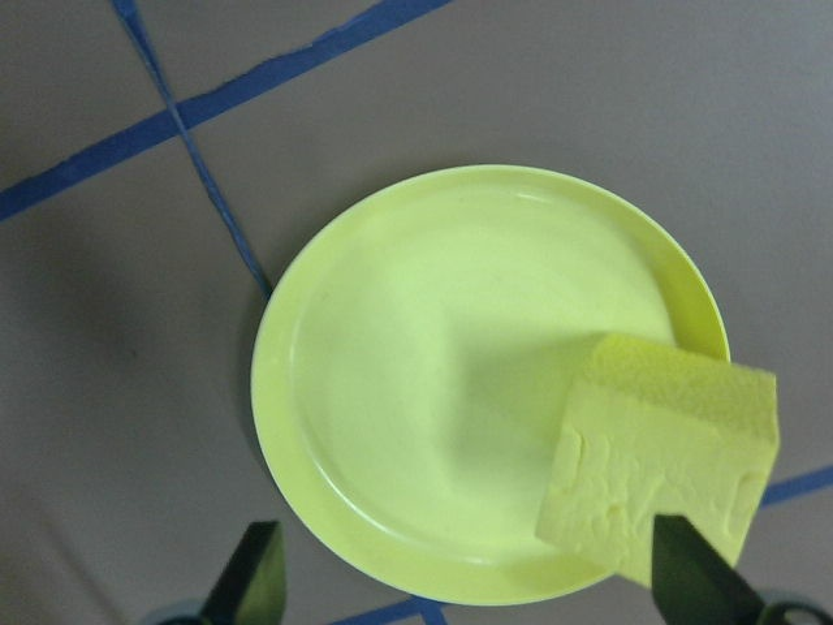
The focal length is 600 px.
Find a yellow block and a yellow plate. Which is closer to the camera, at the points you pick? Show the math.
Yellow block: at (664, 474), depth ≈ 19.7 cm
Yellow plate: at (431, 391), depth ≈ 25.5 cm
Compare the depths: 19.7 < 25.5
Answer: yellow block
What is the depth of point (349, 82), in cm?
22.4
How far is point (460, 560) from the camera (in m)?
0.273
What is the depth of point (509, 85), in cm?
22.2
